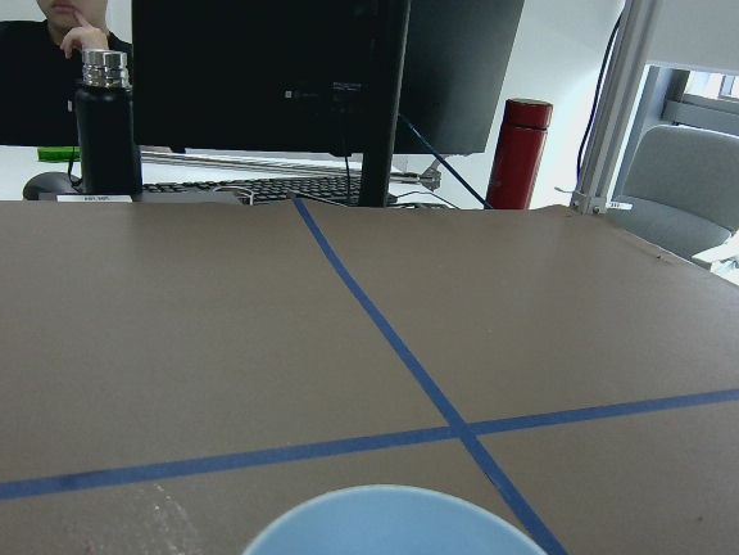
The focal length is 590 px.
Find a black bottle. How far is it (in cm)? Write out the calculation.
Location: (110, 157)
Edges: (77, 125), (132, 120)
Apparent span = sqrt((132 - 77)^2 + (125 - 120)^2) = 55 px
Actual span: about 6.1 cm
Depth = focal length * actual span / apparent span = 590 * 6.1 / 55 = 65.4 cm
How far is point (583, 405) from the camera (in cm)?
35.9
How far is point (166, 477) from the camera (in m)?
0.260
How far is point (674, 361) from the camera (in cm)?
43.0
